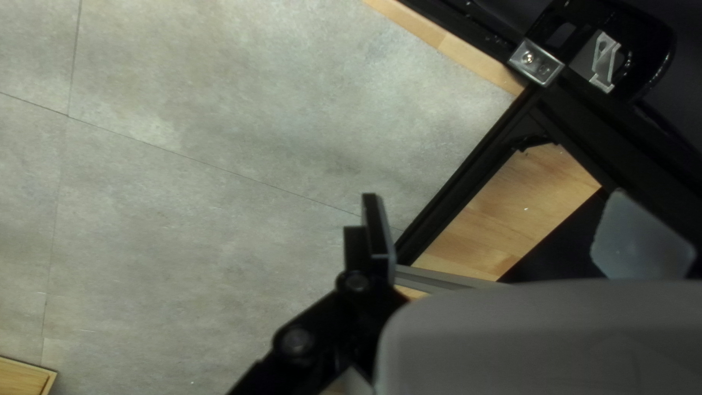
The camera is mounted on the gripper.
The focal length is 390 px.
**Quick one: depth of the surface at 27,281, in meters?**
Roughly 0.401 meters

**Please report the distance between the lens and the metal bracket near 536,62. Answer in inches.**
Roughly 11.5 inches

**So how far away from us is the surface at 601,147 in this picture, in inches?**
Roughly 9.5 inches

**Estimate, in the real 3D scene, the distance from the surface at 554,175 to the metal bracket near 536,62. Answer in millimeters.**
Roughly 129 millimeters

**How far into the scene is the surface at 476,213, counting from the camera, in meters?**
Roughly 0.401 meters

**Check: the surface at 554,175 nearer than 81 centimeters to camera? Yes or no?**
Yes

